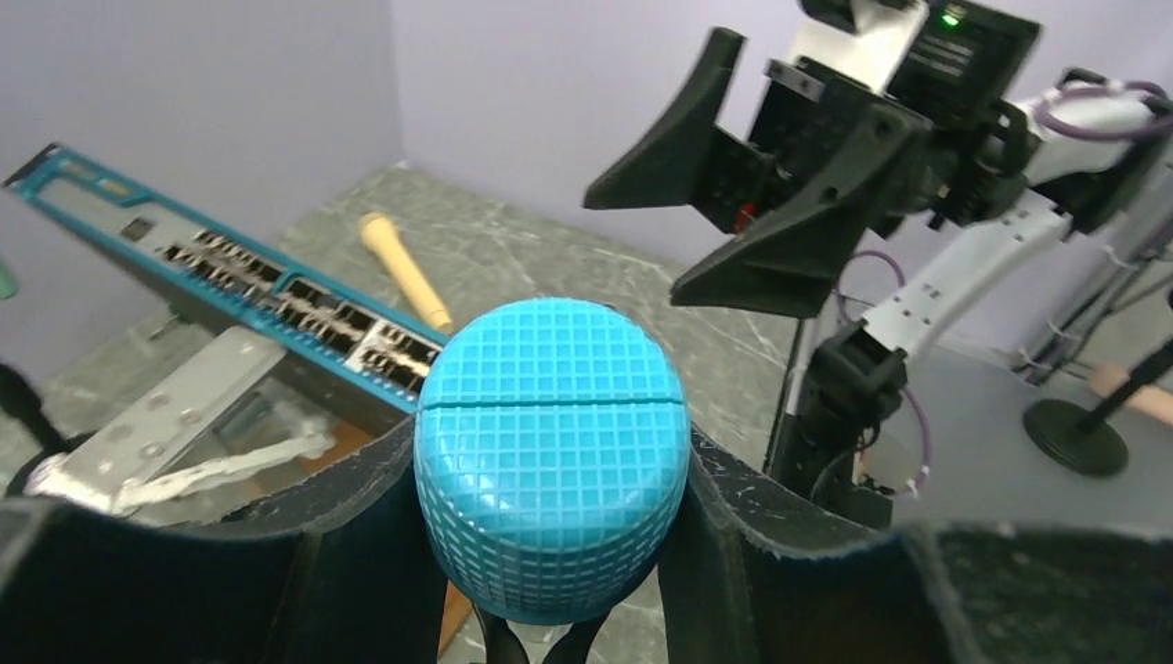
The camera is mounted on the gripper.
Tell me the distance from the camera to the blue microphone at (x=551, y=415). Its depth is about 8.8 cm.
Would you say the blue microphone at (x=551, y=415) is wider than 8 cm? Nope
